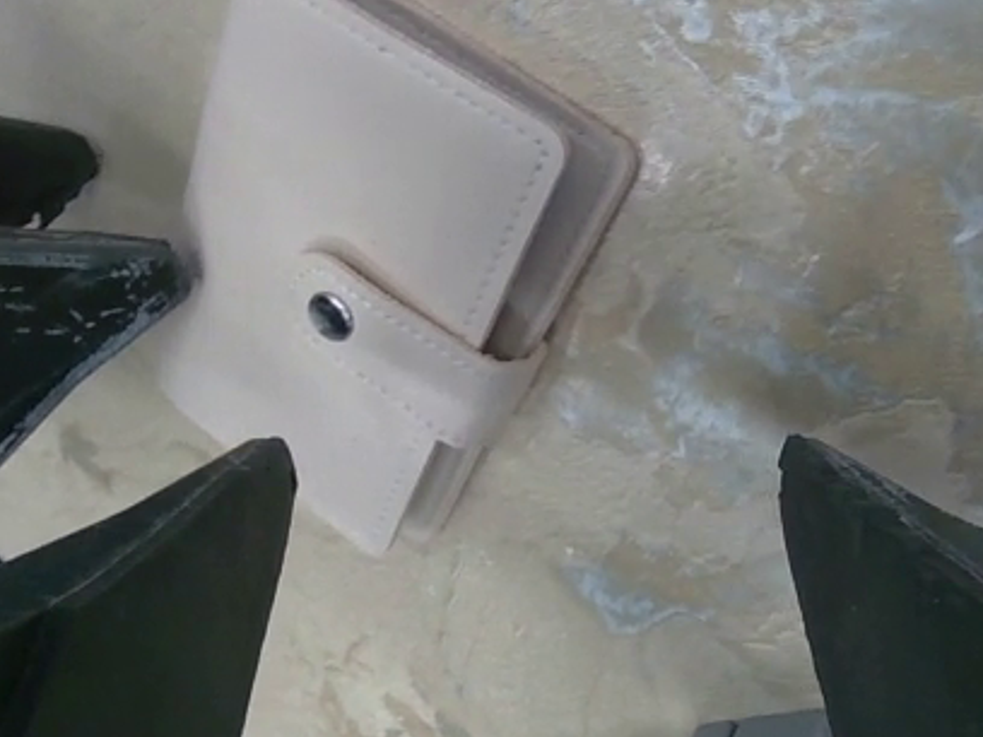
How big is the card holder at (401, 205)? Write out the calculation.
Real size ≈ 7.8 cm
Edge pixels: (196, 156), (535, 368)
Size in the image = √((535 − 196)² + (368 − 156)²) = 400 px
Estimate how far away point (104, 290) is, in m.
0.173
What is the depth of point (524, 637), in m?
0.211
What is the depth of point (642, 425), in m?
0.177
